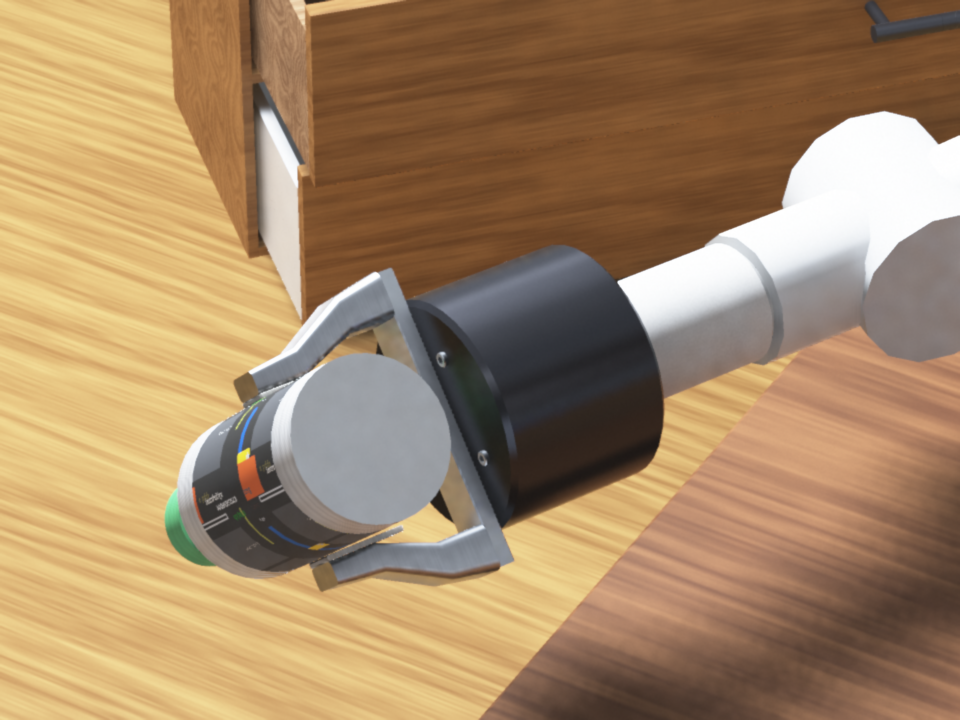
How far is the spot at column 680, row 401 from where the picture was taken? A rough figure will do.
8 feet
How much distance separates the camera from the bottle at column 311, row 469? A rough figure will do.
4 feet
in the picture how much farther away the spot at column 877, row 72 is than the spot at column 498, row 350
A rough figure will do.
4 feet
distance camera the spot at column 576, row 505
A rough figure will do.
8 feet
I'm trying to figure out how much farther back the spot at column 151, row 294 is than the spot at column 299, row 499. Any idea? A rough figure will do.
5 feet
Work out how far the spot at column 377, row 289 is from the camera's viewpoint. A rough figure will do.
4 feet
